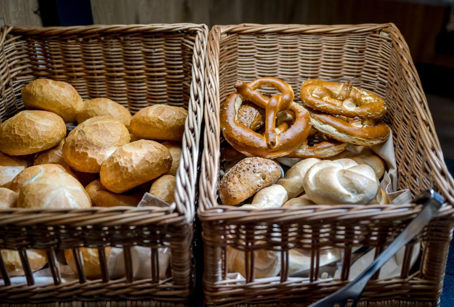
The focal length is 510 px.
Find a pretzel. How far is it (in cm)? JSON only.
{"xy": [271, 112], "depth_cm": 80.1}
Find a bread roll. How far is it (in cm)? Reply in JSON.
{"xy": [341, 182], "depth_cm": 66.7}
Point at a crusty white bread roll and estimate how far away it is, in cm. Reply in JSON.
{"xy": [53, 192], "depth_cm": 63.1}
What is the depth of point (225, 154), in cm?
84.9
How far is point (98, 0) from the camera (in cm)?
105.6
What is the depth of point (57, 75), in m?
0.878
